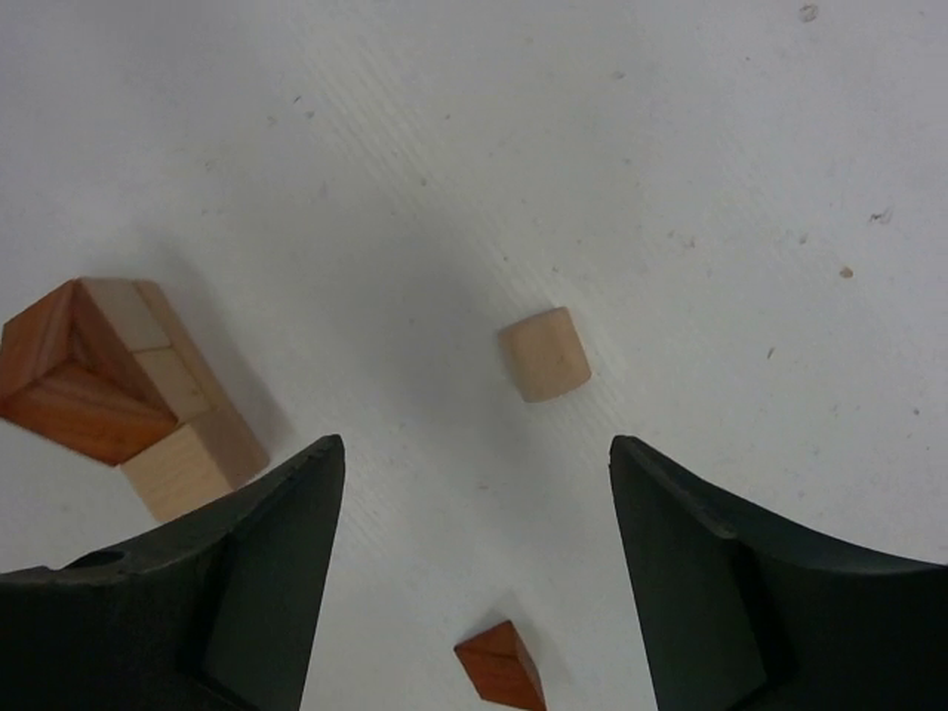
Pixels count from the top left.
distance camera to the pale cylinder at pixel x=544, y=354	23.4 centimetres.
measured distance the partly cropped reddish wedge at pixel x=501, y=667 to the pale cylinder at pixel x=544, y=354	13.3 centimetres.
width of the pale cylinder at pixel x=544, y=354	3.3 centimetres.
